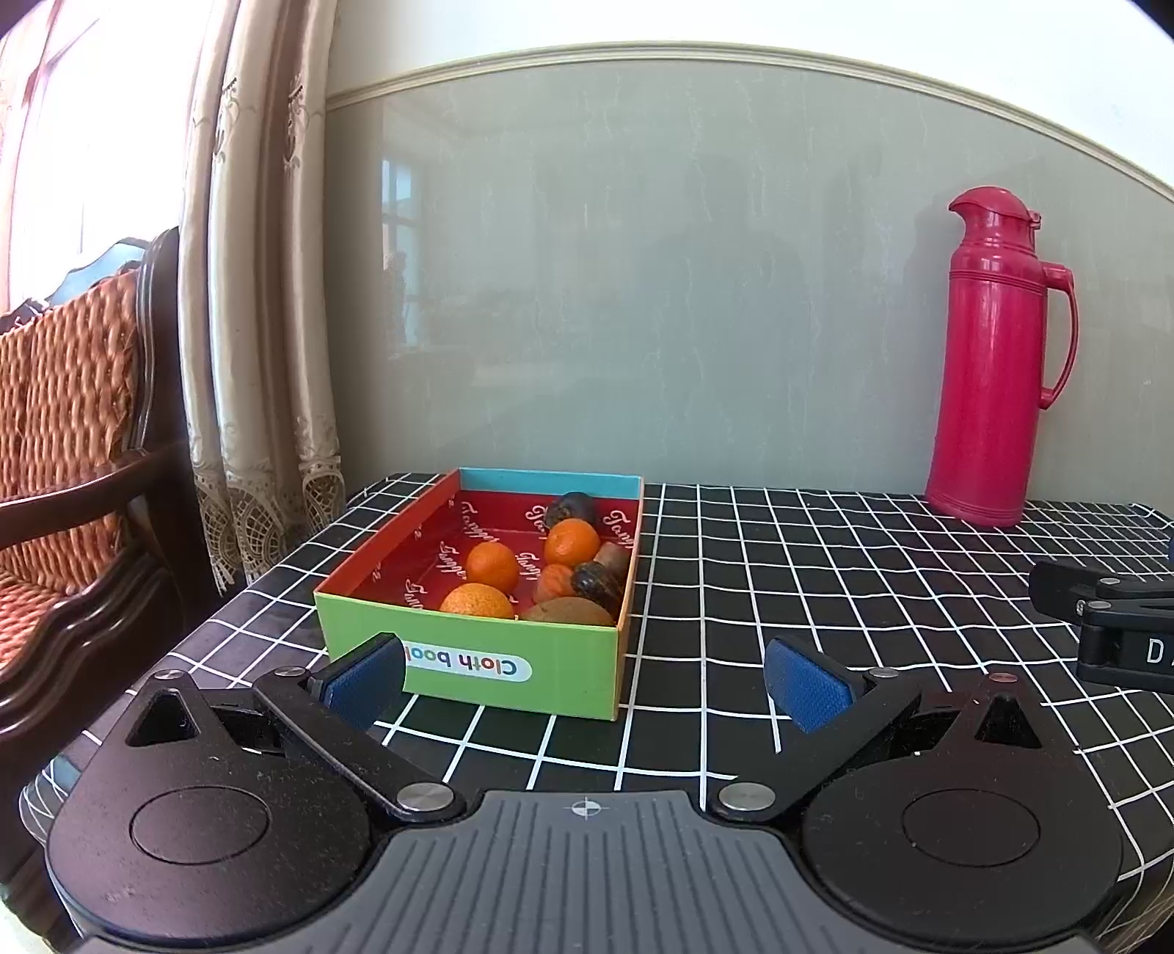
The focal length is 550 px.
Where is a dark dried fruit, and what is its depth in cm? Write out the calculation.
Position in the image: (577, 505)
Edges: (545, 511), (597, 510)
Span in pixels = sqrt((597 - 545)^2 + (511 - 510)^2) = 52 px
True span ≈ 4.4 cm
Distance from the camera = focal length * true span / span in pixels = 550 * 4.4 / 52 = 46.5 cm
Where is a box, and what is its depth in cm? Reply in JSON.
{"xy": [393, 584], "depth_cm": 36.9}
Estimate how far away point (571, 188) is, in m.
0.581
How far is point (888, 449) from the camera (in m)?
0.623
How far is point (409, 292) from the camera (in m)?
0.651
